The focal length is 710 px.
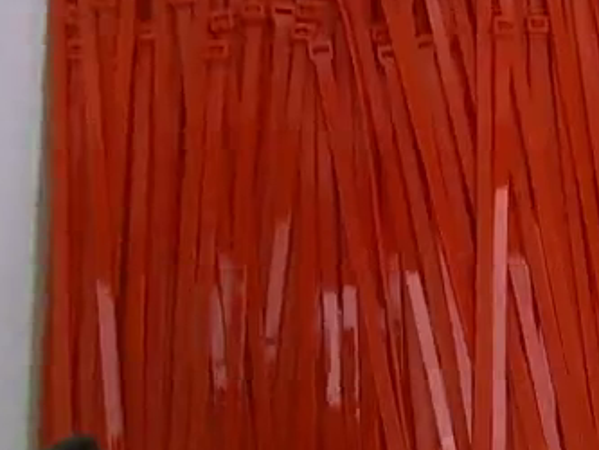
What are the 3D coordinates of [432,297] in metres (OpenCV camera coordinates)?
(0.050, 0.028, 0.262)

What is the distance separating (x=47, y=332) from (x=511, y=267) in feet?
0.56

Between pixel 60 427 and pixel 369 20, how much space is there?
191mm

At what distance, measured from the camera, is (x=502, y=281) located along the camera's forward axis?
261mm

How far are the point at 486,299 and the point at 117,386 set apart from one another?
0.450ft

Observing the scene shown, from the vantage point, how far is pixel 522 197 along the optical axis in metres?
0.27

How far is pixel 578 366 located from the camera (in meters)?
0.26

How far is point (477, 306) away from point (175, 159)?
5.04 inches

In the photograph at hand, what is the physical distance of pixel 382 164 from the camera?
27.2 cm

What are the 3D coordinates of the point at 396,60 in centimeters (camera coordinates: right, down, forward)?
(3.9, -6.5, 27.5)

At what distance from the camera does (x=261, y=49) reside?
0.928ft

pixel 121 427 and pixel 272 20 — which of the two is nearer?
pixel 121 427

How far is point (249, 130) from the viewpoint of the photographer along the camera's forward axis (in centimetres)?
27.6

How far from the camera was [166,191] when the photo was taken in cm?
27.6

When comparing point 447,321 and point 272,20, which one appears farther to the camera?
point 272,20

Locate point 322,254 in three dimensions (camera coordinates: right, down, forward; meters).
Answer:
(0.009, 0.011, 0.269)

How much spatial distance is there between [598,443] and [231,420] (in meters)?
0.14

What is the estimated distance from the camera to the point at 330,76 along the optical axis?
10.88 inches

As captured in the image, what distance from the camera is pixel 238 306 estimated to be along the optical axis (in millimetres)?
266

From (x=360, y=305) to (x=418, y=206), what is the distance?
0.143 ft
